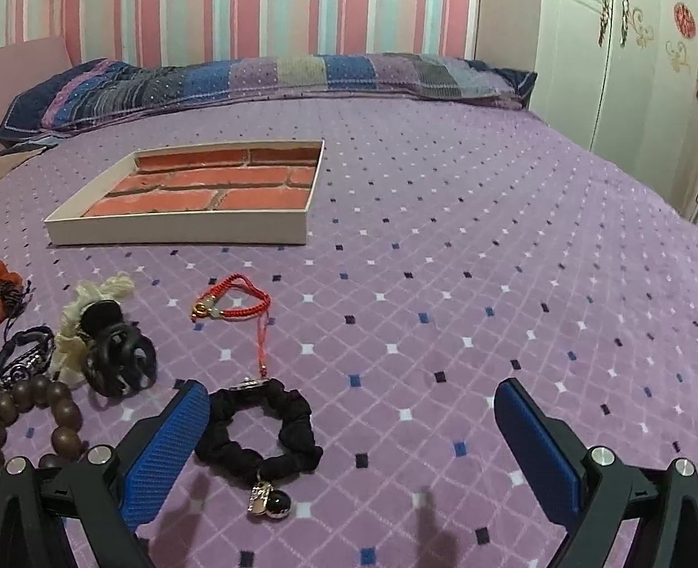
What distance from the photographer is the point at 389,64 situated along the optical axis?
1.060 meters

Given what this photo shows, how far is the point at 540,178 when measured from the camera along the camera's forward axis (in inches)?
20.08

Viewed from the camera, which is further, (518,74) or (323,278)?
(518,74)

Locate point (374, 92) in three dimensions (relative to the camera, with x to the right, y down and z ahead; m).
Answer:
(0.088, -0.648, 1.046)

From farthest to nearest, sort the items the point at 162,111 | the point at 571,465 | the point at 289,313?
1. the point at 162,111
2. the point at 289,313
3. the point at 571,465

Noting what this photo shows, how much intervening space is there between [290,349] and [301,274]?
81 millimetres

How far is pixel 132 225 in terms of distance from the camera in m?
0.299

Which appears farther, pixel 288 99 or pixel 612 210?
pixel 288 99

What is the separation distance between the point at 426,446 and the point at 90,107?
1.466m

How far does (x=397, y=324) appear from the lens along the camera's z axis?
23.7 centimetres

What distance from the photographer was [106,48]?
1206 mm

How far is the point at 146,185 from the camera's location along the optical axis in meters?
0.438

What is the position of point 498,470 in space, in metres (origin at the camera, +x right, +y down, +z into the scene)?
(0.078, 0.096, 0.149)

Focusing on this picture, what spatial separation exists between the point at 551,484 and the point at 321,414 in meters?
0.132

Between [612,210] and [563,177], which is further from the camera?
[563,177]

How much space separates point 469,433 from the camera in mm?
169

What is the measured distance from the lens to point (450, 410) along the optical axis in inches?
7.12

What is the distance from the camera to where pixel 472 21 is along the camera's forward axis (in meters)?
1.370

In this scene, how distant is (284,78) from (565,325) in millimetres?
1114

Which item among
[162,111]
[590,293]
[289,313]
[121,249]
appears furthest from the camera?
[162,111]

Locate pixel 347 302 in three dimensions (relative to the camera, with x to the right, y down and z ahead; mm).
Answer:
(-1, 13, 254)

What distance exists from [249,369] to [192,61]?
184.7 centimetres

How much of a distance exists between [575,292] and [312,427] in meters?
0.253
